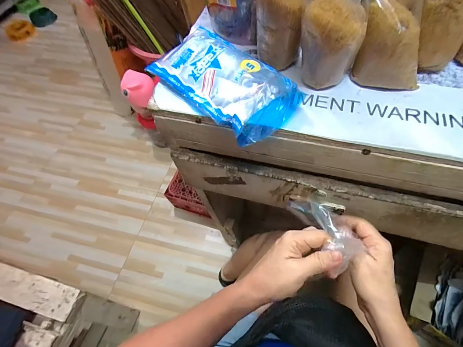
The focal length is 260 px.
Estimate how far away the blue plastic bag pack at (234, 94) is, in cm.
33.2
